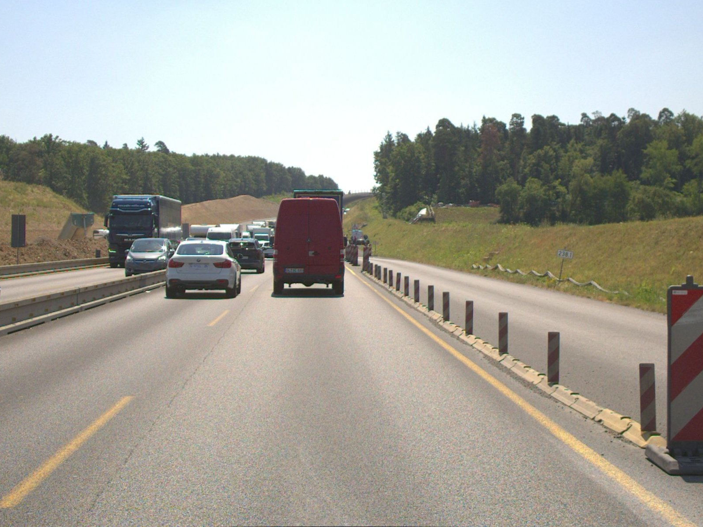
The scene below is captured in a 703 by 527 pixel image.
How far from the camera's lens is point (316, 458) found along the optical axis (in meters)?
10.5

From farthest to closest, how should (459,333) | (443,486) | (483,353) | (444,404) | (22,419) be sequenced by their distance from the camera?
(459,333) > (483,353) > (444,404) > (22,419) > (443,486)

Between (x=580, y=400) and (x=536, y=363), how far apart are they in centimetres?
464

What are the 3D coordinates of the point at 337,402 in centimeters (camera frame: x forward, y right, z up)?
(1430, -13, -131)

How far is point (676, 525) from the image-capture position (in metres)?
8.21

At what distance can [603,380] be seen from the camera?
54.5ft

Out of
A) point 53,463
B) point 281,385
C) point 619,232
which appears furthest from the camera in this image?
point 619,232

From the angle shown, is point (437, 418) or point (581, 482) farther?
point (437, 418)

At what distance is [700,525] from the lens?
8172mm

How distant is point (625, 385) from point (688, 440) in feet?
19.6

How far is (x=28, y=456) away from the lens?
10.5 meters

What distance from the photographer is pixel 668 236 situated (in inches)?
2286

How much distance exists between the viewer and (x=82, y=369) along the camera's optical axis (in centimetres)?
1733

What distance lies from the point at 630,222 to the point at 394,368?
57.9 meters

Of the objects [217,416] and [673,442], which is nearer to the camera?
[673,442]

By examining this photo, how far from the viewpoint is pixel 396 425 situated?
40.7ft

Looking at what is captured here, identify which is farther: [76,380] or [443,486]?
[76,380]

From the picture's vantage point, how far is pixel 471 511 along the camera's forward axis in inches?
342

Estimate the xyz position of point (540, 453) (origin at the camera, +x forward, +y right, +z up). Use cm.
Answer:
(1093, 137, -137)

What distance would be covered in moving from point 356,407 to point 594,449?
3087mm

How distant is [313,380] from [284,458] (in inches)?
230

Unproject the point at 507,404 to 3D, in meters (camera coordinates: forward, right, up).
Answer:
(14.05, 1.45, -1.31)

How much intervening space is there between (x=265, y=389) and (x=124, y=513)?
6.93 metres
